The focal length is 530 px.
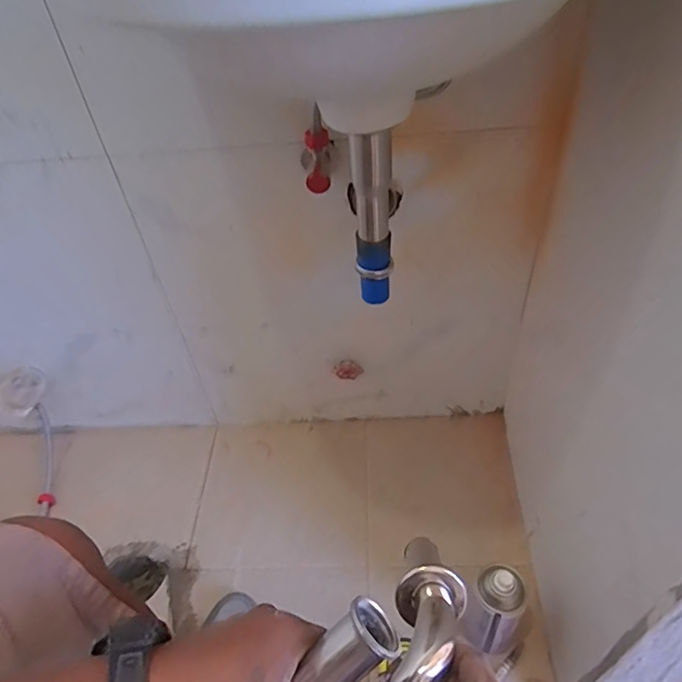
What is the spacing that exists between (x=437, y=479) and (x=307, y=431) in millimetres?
268

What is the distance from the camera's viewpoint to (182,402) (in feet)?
3.41

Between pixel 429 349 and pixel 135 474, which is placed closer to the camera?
pixel 429 349

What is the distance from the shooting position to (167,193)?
70.3 centimetres

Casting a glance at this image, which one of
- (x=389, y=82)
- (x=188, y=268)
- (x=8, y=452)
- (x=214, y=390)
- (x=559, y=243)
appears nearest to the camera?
(x=389, y=82)

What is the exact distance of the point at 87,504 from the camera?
0.98 metres

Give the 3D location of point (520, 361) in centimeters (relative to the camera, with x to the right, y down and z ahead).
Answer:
(29.4, 3.4, 86.5)

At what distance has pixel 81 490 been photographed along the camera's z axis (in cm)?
100.8

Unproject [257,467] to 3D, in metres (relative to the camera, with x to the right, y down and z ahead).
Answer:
(-0.157, 0.238, 0.992)

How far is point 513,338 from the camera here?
33.20 inches

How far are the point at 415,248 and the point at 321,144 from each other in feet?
0.69

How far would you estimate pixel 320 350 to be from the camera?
0.87 m

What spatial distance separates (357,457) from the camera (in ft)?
3.14

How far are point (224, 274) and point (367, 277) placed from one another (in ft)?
1.01

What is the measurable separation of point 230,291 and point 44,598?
50.5cm

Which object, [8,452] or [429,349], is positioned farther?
[8,452]

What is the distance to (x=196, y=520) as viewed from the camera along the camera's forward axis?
93.2 cm

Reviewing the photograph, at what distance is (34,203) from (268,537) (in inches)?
24.69

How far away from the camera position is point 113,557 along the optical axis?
90.3cm

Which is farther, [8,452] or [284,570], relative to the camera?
[8,452]

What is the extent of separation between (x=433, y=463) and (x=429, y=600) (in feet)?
1.62

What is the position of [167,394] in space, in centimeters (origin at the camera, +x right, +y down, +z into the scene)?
(-34.0, 10.4, 102.8)

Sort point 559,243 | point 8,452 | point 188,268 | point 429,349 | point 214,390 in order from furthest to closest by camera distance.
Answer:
point 8,452, point 214,390, point 429,349, point 188,268, point 559,243
